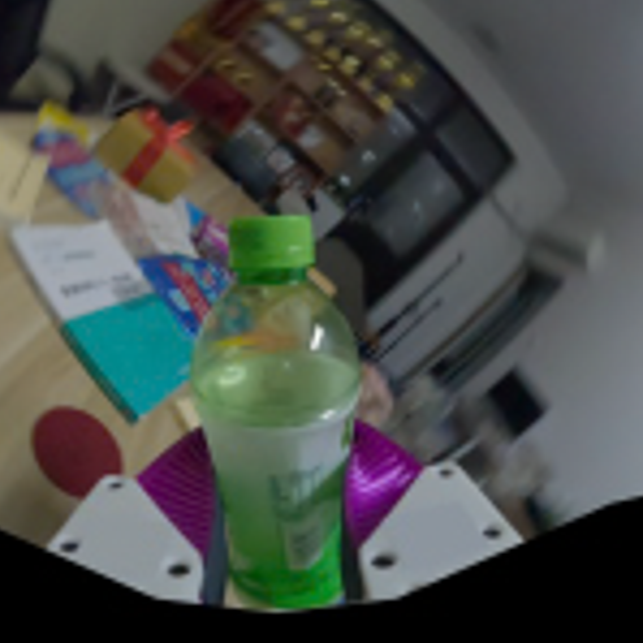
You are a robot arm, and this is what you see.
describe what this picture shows A wrist-camera view of a bottle with a green cap between white and purple gripper jaws, with a wooden table of packets, a booklet and a gift box behind it and shelving in the background.
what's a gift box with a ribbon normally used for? Wrapping up a present
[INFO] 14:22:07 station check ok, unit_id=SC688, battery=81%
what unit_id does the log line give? The unit_id in the log is SC688.
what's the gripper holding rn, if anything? A green-capped plastic bottle
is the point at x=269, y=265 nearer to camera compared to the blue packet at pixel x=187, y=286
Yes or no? Yes.
